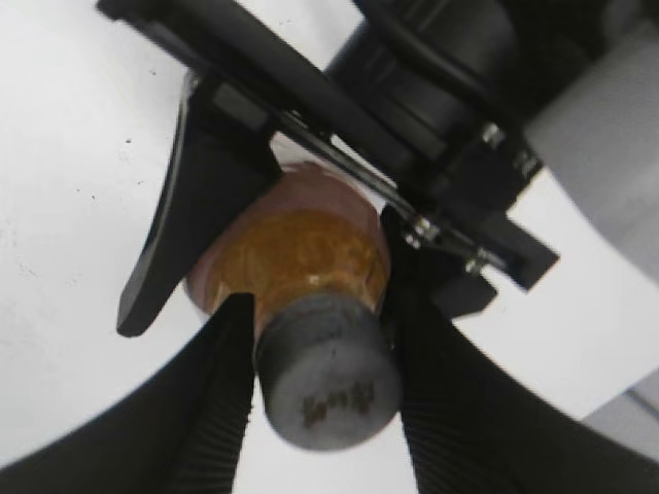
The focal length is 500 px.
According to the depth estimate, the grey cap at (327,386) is 97 mm from the camera.
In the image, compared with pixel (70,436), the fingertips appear higher.
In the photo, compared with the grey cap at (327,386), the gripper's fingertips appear higher.
